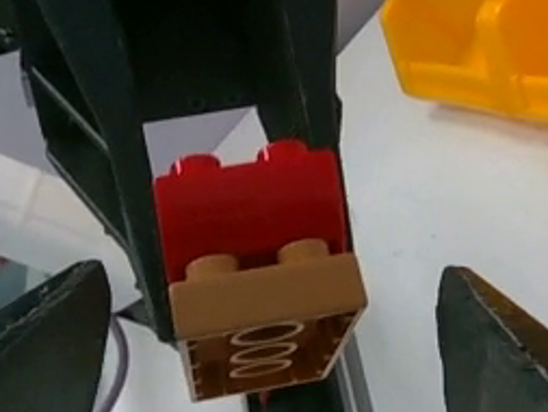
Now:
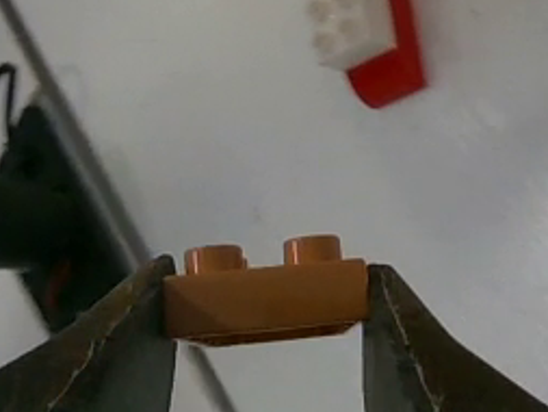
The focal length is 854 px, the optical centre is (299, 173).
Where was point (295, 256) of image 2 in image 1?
moved
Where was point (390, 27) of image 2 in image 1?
out of view
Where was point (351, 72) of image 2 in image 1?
out of view
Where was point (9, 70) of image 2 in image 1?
hidden
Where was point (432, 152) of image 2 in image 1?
out of view
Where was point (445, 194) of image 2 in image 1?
out of view
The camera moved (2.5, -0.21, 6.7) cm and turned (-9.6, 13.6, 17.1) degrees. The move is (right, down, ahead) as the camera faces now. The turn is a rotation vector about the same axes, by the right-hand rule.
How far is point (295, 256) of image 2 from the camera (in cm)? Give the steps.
Same point in image 1: it moved, so can't triangulate
Depth ≈ 13.4 cm
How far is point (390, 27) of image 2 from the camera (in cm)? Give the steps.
Same point in image 1: out of view, so can't triangulate
Depth ≈ 37.7 cm
